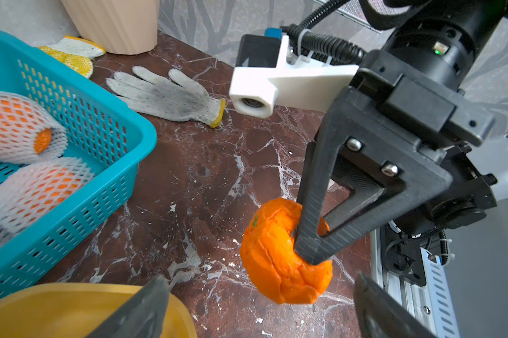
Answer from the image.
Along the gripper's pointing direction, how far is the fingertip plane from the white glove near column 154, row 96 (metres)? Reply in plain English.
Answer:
0.352 m more.
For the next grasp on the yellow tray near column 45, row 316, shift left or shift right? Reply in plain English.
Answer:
Looks like left.
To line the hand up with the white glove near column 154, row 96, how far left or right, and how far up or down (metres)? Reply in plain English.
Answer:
Adjust 0.205 m left and 0.035 m up.
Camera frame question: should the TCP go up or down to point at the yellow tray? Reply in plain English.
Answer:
Looks like down.
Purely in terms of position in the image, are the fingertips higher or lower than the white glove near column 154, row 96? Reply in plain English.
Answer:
The fingertips are lower in the image.
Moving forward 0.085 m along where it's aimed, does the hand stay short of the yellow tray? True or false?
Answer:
false
